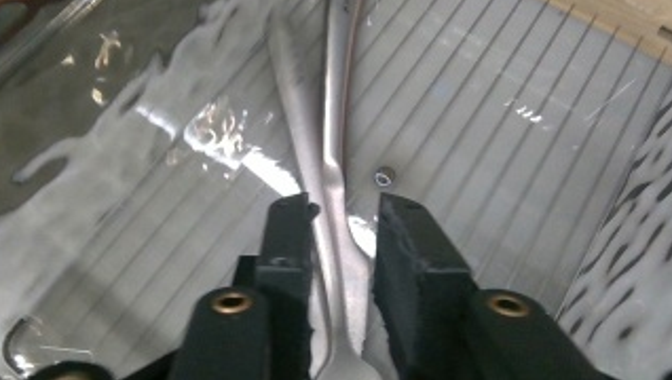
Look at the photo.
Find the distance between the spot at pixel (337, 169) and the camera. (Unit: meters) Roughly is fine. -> 0.17
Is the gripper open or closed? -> Partly open
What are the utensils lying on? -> A grey, striped surface
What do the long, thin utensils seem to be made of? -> Shiny silver metal
